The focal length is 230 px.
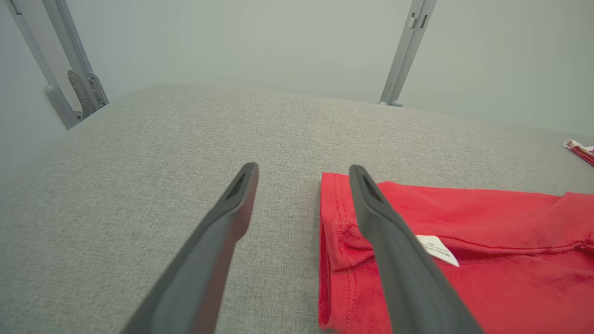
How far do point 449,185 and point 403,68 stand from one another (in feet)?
1.76

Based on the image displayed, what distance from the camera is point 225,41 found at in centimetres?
63.1

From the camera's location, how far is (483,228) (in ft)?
0.59

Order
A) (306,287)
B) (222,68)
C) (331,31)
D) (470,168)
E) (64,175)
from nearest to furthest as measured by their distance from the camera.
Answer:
(306,287) → (64,175) → (470,168) → (331,31) → (222,68)

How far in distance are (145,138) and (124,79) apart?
0.60 meters

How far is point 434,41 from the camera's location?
0.63 m

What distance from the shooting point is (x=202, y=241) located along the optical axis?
6.6 centimetres

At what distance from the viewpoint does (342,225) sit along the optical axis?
15.8cm

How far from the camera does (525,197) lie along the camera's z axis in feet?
0.70

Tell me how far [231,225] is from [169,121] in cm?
28.8

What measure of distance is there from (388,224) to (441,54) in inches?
30.30

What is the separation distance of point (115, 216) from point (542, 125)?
1.23 meters

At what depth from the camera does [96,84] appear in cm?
69.7

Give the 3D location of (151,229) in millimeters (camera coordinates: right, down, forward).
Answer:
(-121, 59, 187)

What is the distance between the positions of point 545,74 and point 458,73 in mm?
290

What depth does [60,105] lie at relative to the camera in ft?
1.99

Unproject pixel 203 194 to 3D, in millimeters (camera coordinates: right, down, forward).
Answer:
(-90, 33, 217)

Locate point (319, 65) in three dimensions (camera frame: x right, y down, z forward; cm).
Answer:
(6.8, -27.9, 66.8)

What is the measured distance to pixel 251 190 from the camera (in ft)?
0.29

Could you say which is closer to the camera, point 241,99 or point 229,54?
point 241,99

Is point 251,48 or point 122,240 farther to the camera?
point 251,48

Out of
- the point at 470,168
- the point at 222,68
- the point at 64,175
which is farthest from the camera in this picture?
the point at 222,68

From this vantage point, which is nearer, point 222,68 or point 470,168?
point 470,168
